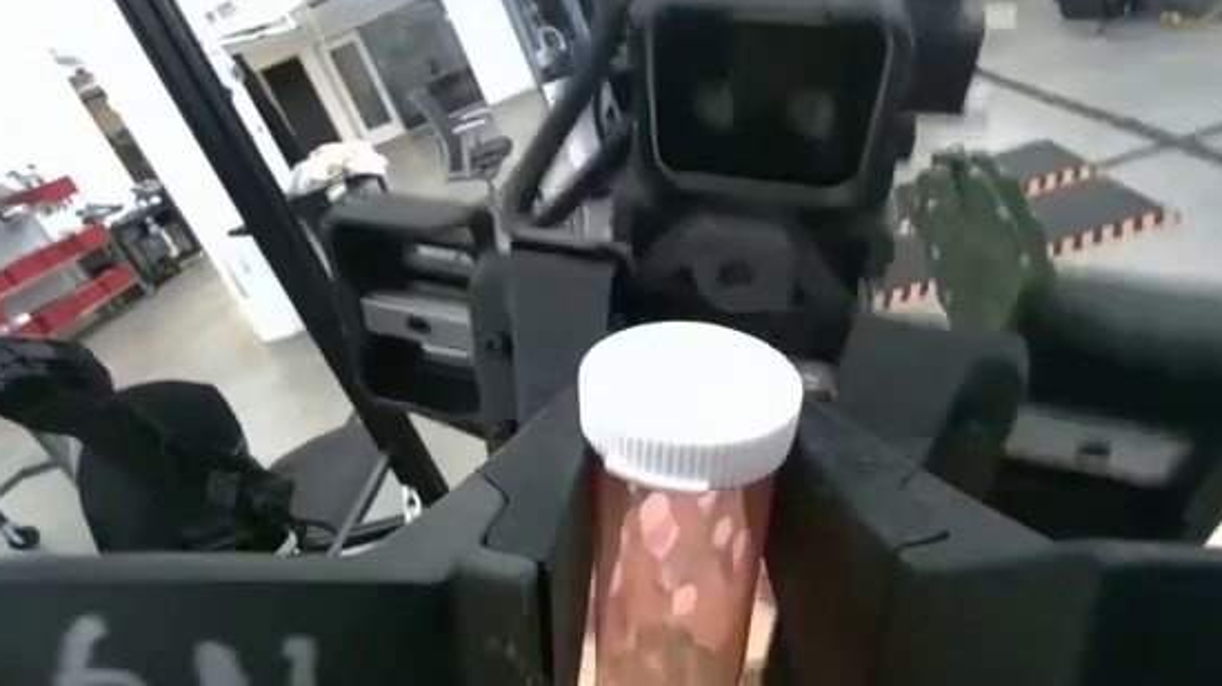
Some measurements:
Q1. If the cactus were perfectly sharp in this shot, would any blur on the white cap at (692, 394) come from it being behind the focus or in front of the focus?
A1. in front of the focus

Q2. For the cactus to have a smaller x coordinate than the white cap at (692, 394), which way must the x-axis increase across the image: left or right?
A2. left

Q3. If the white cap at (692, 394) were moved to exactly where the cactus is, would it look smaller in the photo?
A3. yes

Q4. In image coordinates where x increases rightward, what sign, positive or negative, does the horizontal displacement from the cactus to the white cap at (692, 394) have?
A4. negative

